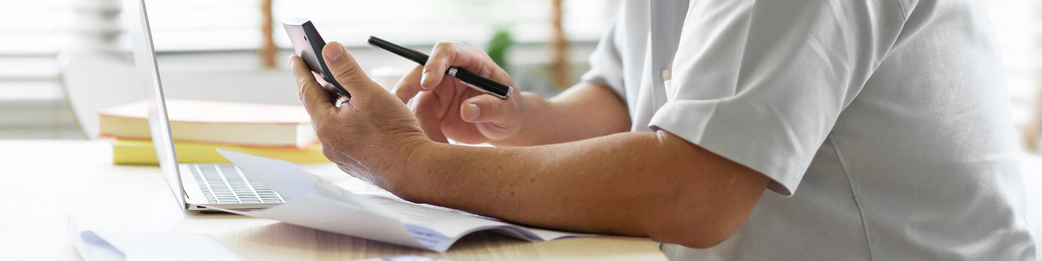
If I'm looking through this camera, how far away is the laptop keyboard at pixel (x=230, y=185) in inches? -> 25.4
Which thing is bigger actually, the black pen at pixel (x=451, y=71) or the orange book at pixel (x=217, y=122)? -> orange book
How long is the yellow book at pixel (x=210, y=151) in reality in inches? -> 8.6
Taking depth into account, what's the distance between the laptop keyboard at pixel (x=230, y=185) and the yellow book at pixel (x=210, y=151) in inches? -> 6.6
